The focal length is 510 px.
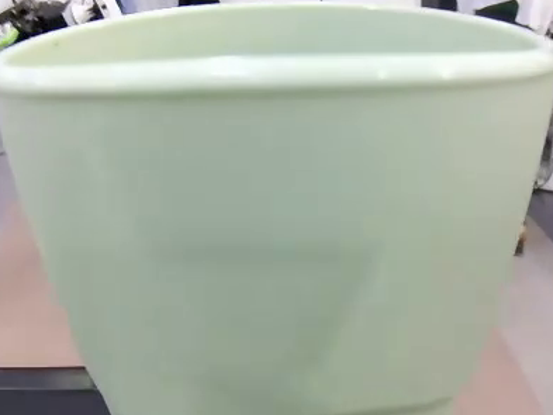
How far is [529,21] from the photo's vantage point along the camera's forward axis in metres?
1.583

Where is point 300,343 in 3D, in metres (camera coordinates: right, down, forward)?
(0.003, 0.017, 0.062)

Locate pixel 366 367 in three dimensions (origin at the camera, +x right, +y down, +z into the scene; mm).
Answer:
(12, 21, 65)

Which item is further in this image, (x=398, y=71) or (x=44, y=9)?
(x=44, y=9)

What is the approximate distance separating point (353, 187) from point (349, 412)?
35 millimetres

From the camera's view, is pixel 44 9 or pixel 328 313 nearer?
pixel 328 313

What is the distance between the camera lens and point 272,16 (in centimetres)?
11.8

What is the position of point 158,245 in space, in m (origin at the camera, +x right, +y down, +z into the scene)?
(-0.013, 0.004, 0.056)

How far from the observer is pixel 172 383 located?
2.62 inches

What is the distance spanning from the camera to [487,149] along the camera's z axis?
0.057 m

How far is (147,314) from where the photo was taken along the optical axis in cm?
6.1

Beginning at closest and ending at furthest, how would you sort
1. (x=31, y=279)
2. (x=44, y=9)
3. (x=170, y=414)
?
(x=170, y=414) → (x=31, y=279) → (x=44, y=9)

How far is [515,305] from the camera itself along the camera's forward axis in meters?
1.732

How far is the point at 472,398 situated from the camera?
33.5cm

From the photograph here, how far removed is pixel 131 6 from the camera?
11.394 feet

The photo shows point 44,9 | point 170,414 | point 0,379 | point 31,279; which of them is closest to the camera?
point 170,414

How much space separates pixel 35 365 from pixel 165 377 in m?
0.400

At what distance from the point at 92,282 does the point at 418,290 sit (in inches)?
1.64

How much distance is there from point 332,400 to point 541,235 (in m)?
2.408

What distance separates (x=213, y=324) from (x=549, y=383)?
5.454 ft

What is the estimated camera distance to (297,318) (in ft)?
0.196

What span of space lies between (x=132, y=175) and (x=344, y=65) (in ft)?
0.081
